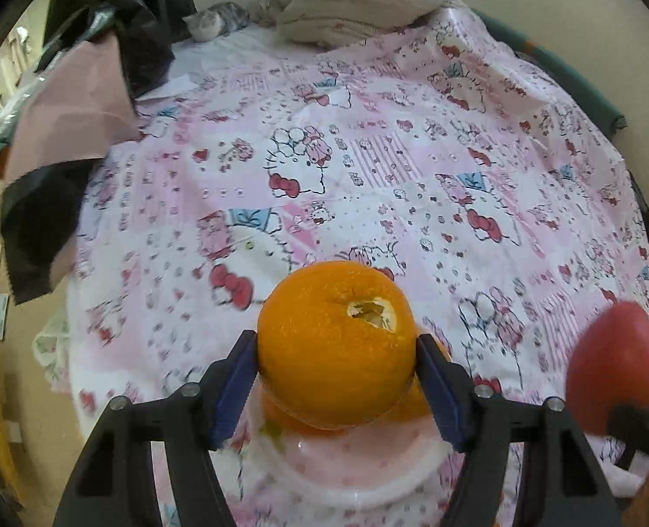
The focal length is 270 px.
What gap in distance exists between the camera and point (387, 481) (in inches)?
7.18

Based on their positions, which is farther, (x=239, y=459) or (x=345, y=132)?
(x=345, y=132)

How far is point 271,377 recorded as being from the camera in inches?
3.93

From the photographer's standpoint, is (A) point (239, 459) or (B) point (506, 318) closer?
(A) point (239, 459)

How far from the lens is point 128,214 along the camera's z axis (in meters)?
0.291

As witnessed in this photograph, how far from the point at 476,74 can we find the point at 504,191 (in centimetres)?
32.9

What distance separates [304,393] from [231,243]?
23.4 cm

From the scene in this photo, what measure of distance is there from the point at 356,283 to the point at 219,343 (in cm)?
19.2

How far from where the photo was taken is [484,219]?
0.323 metres

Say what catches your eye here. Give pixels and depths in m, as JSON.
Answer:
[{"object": "white plate", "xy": [356, 485], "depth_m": 0.182}]

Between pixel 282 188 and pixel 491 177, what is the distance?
0.331 m

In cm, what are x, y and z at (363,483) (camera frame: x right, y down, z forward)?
(3.3, 20.2, 18.5)

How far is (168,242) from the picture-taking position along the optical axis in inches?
11.26

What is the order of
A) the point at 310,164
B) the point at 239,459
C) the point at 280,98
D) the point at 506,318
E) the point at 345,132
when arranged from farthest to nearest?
1. the point at 280,98
2. the point at 345,132
3. the point at 310,164
4. the point at 506,318
5. the point at 239,459

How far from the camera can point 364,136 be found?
38.9 centimetres

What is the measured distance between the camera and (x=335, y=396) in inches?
3.56

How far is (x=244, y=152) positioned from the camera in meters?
0.356

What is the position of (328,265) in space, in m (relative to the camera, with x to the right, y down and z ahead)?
(0.002, 0.001, 0.120)
